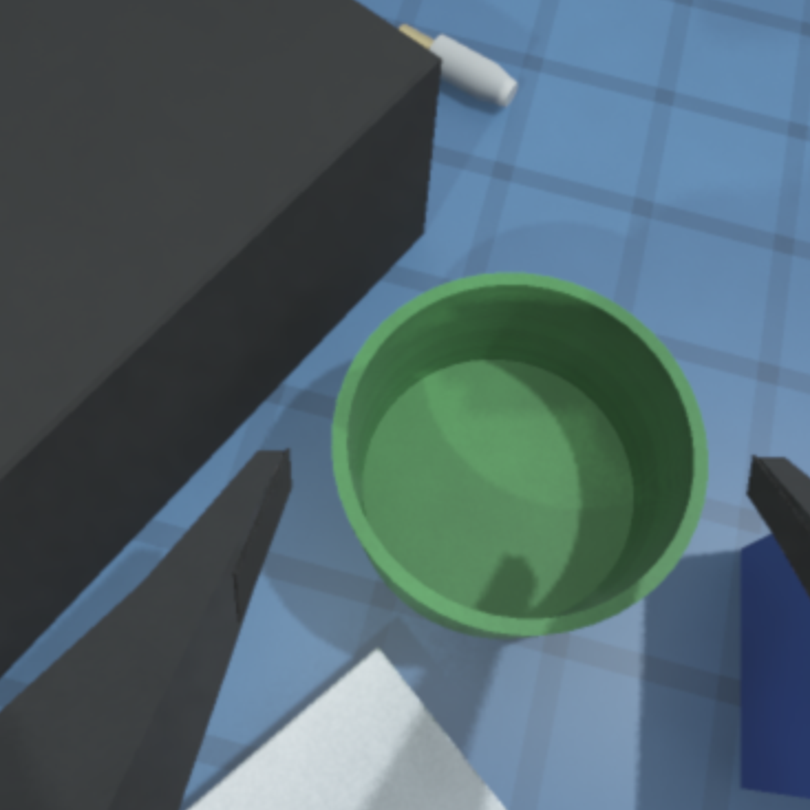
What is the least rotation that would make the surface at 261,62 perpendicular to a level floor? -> approx. 90 deg
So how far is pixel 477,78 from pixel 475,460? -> approx. 97mm
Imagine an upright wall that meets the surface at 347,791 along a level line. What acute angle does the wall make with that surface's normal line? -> approx. 0 deg
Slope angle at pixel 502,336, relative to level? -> approx. 85 deg
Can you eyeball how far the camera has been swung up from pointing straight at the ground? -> approx. 21 deg
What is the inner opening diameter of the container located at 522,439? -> approx. 61mm
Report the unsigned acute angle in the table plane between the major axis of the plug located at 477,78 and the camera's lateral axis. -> approx. 33 deg
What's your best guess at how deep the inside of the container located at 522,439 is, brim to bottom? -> approx. 30mm
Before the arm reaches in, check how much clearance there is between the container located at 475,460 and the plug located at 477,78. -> approx. 67mm
